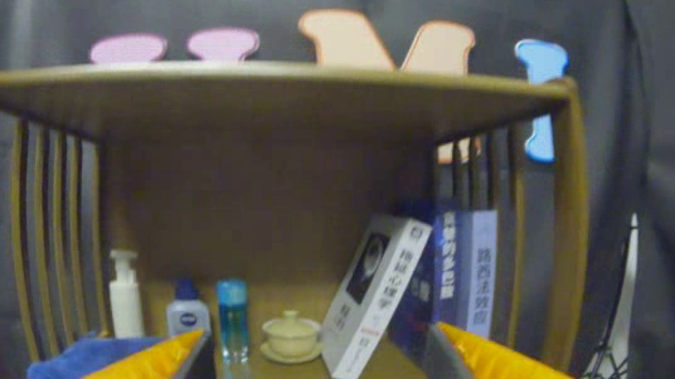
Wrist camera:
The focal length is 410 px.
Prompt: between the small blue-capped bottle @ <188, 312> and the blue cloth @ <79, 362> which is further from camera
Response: The small blue-capped bottle is more distant.

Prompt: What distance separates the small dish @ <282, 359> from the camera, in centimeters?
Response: Around 51.2 centimeters.

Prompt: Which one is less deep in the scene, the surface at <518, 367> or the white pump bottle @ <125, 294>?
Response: Closer: the surface at <518, 367>

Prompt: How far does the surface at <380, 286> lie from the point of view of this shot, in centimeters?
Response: Approximately 47.0 centimeters.

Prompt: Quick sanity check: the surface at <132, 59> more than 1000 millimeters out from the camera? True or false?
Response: false

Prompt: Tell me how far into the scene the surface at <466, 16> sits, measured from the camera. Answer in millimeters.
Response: Its depth is about 782 millimeters.

